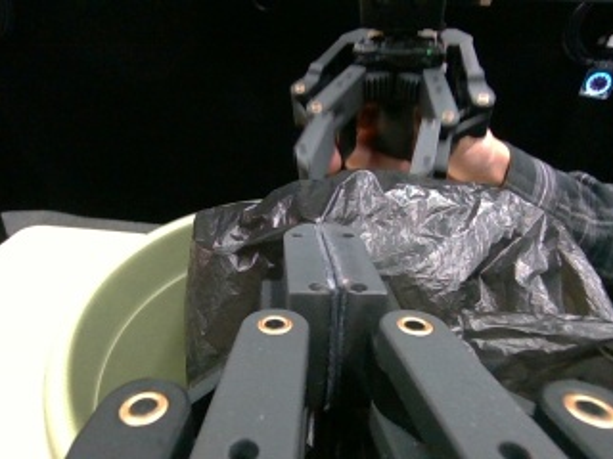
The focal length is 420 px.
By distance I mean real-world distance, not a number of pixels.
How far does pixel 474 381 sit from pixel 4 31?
164.6 cm

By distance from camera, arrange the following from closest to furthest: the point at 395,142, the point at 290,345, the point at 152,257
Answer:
the point at 290,345 < the point at 152,257 < the point at 395,142

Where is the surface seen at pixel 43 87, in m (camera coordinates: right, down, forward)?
(-0.869, -0.471, 1.314)

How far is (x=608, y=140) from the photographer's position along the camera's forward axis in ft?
3.97

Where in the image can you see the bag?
[453, 238]

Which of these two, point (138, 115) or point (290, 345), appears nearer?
point (290, 345)

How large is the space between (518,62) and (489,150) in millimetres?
1067

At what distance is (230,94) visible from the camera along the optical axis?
1.29 m

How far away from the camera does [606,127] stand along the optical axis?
1198 millimetres

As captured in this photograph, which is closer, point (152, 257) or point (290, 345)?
point (290, 345)

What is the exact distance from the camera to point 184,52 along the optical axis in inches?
48.61

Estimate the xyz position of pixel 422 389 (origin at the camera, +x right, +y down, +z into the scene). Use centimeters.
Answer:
(1.6, 2.2, 5.8)

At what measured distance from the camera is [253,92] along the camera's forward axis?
1.28 m

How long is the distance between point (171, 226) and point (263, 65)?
1131 millimetres

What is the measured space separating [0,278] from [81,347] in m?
0.44

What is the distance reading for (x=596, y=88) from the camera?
3.815ft

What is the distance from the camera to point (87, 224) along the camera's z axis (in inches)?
60.49

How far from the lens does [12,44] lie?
4.115ft
